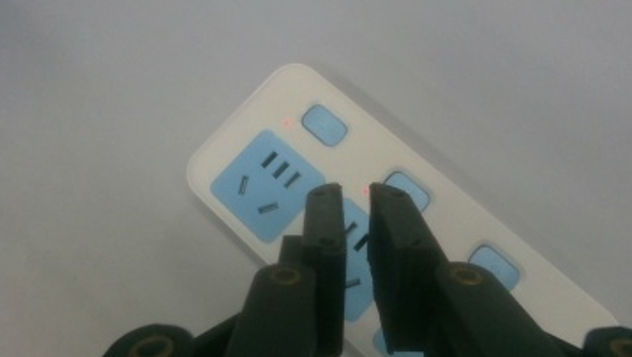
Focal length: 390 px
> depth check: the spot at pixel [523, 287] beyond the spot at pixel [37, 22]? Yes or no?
no
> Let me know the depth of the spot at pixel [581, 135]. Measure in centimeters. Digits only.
17.7
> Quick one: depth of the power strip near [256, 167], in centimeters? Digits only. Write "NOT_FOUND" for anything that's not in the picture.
15.3
